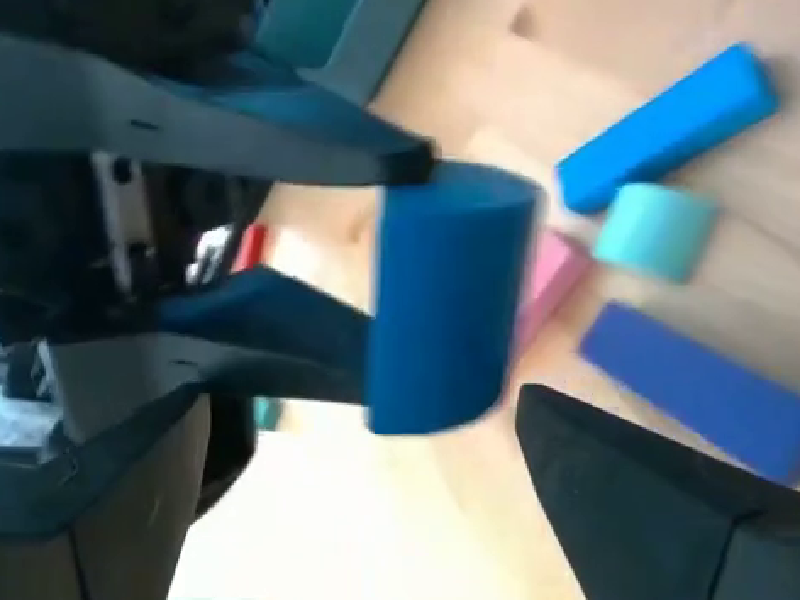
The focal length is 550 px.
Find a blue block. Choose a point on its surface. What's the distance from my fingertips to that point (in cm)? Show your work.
Where the fingertips would meet: at (375, 406), depth: about 11.0 cm
Blue block: at (721, 99), depth: about 18.7 cm
Ahead = object depth - fingertip depth = 18.7 - 11.0 = 7.7 cm
Right of the fingertips: about 12.6 cm
Down from the fingertips: about -9.2 cm
Straight-line distance = sqrt(ahead^2 + right^2 + down^2) = sqrt(7.7^2 + 12.6^2 + (-9.2)^2) = 17.4 cm
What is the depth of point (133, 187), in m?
0.127
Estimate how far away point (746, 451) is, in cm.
15.5
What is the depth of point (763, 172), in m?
0.181
